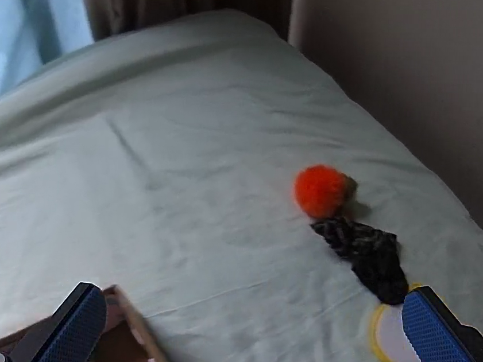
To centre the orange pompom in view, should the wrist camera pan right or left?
right
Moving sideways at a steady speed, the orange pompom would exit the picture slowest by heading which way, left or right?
left
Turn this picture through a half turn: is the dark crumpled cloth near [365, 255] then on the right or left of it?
left
